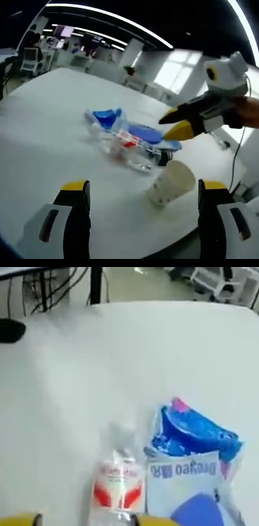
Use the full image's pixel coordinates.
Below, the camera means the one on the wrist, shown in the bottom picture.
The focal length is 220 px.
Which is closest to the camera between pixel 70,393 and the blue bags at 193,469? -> The blue bags at 193,469 is closest.
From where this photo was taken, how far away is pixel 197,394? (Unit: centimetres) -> That's 38.0 centimetres.
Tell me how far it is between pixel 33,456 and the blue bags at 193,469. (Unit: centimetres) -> Best guess: 20.2 centimetres.
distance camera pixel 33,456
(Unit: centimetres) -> About 24.4 centimetres from the camera.
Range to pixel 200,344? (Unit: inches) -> I'd say 19.8 inches.
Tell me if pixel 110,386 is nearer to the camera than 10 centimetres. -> no
